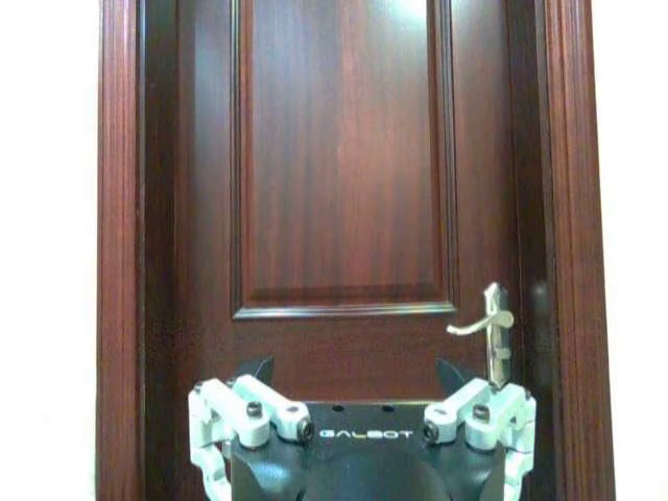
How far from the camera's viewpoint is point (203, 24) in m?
0.679

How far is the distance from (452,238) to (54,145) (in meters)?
0.716

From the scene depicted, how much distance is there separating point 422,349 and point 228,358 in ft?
1.189

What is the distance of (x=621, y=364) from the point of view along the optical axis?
0.519 metres

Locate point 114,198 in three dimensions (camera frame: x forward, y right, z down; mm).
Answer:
(560, -368, -71)

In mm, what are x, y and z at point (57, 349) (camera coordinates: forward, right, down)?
(571, -468, 116)

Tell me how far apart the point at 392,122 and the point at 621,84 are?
1.170ft

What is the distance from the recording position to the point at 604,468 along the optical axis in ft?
1.636

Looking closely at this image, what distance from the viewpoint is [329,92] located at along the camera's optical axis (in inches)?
25.96

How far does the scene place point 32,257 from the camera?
0.584m

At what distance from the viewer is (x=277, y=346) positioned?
64.2cm

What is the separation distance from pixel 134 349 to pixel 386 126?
20.66 inches

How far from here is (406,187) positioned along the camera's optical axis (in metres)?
0.644

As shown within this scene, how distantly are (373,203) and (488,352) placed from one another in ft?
0.959

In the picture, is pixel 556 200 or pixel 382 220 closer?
pixel 556 200

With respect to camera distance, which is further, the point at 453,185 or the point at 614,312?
the point at 453,185

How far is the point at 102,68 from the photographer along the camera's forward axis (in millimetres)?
568

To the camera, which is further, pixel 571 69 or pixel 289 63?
pixel 289 63

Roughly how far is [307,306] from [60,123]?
495 millimetres

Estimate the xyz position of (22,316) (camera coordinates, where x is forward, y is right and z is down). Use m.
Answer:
(0.578, -0.533, 0.076)

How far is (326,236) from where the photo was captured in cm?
64.8
